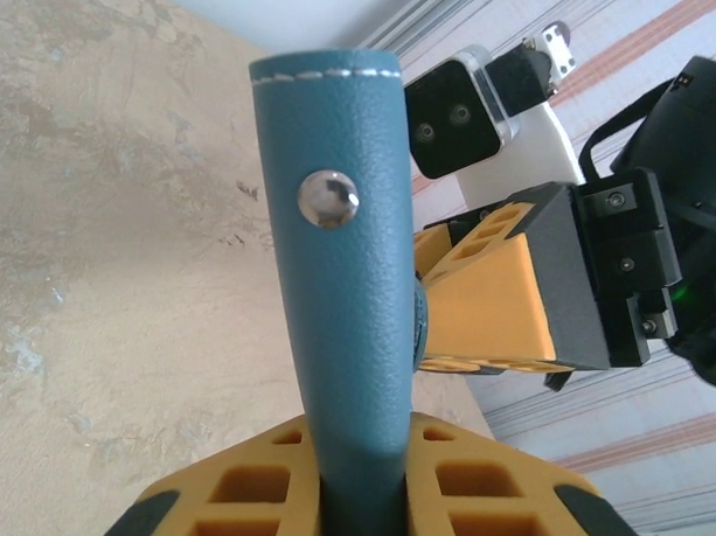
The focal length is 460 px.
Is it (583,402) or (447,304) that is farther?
(583,402)

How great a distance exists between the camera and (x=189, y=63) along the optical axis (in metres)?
0.514

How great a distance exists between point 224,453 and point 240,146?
485 millimetres

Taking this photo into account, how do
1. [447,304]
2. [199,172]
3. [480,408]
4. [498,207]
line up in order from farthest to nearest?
[480,408] > [199,172] > [498,207] > [447,304]

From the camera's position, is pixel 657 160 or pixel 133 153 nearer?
pixel 657 160

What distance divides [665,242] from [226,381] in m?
0.298

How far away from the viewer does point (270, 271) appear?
0.453 m

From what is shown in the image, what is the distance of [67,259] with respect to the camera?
0.290m

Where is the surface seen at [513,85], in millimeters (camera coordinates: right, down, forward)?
(60, -70, 175)

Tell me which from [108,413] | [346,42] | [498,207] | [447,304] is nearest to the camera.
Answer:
[447,304]

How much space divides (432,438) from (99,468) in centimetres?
24.4

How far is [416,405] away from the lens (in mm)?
560

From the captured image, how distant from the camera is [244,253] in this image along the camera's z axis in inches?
17.11

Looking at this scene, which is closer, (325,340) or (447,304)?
(325,340)

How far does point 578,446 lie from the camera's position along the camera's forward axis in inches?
27.91

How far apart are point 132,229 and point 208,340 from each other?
4.01 inches

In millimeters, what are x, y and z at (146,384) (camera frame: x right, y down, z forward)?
(-137, 76, 293)

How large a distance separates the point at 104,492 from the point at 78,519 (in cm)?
1.7

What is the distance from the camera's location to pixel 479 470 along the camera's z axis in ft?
0.231

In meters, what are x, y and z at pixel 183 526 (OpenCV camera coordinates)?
(-0.022, 0.033, 0.057)

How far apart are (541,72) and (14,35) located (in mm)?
382

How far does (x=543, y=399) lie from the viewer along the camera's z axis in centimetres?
72.7

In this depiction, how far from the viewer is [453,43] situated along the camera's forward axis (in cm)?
76.2
